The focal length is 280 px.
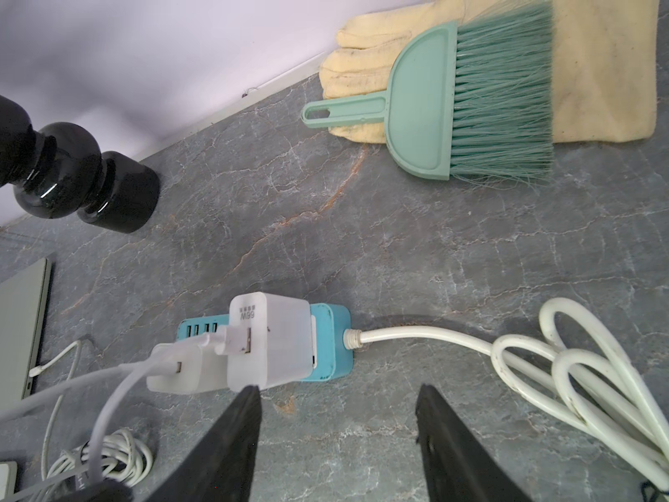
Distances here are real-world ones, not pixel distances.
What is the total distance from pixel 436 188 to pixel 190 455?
207 millimetres

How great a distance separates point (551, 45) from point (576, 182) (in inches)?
3.53

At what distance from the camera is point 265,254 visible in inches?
10.74

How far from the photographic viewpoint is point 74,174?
29.6 centimetres

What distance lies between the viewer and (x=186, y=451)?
0.261 meters

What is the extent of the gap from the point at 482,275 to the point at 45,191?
41.6 centimetres

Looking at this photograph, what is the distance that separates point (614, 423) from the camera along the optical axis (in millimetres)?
139

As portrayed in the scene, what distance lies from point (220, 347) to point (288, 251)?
11.6cm

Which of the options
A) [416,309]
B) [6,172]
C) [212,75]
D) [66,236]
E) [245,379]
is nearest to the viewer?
[245,379]

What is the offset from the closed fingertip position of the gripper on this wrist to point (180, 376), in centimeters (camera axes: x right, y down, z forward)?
(-9.0, 1.9, 6.9)

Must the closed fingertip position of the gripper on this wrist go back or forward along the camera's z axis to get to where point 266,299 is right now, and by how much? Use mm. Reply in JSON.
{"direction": "forward", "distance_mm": 66}

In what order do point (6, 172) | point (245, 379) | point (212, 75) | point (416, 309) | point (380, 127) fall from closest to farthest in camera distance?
1. point (245, 379)
2. point (416, 309)
3. point (380, 127)
4. point (6, 172)
5. point (212, 75)

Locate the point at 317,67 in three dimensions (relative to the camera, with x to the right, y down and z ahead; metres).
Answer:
(-0.019, -0.185, 0.300)

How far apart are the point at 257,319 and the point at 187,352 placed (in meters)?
0.046

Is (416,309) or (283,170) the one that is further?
(283,170)

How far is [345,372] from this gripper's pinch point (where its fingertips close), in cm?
11.5

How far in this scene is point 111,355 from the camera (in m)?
0.339

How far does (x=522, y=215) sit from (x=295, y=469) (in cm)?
23.5

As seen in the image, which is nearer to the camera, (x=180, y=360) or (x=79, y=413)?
(x=180, y=360)

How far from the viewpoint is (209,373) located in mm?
166

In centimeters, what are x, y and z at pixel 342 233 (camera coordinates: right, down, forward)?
(0.7, -1.4, 24.2)

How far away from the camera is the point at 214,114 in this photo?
365mm

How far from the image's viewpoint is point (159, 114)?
39.0cm

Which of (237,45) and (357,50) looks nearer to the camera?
(357,50)

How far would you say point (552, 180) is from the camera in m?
0.185

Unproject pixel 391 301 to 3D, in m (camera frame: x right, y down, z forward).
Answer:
(0.043, 0.035, 0.211)

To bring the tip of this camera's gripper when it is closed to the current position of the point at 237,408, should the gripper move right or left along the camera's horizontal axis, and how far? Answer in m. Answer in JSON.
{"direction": "left", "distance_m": 0.028}
